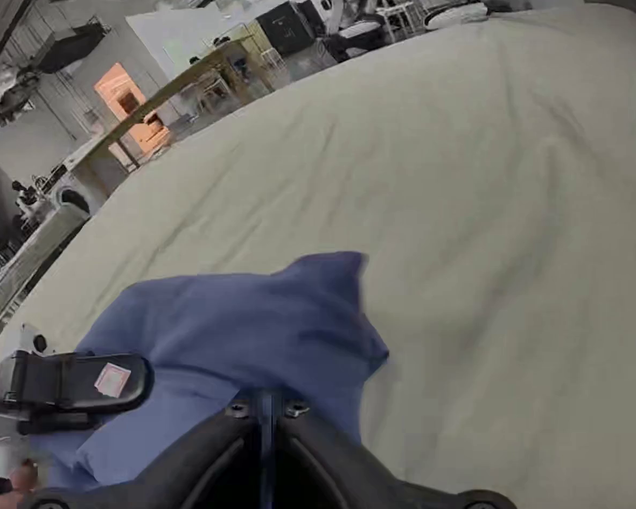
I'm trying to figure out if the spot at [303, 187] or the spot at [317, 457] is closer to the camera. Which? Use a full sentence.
In this photo, of the spot at [303, 187] and the spot at [317, 457], the one closer to the camera is the spot at [317, 457].
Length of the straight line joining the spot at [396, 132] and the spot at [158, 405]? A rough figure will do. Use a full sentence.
The Euclidean distance from the spot at [396, 132] to the spot at [158, 405] measures 34 centimetres.
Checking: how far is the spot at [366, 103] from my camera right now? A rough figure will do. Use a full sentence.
The estimated depth of the spot at [366, 103] from the camera is 44 centimetres.
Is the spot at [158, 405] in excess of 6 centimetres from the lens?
Yes
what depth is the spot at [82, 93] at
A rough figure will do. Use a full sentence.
In this image, the depth of the spot at [82, 93] is roughly 560 centimetres.
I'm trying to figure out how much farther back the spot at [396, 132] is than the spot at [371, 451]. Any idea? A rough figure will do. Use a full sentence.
With the spot at [371, 451] set to zero depth, the spot at [396, 132] sits at 21 centimetres.
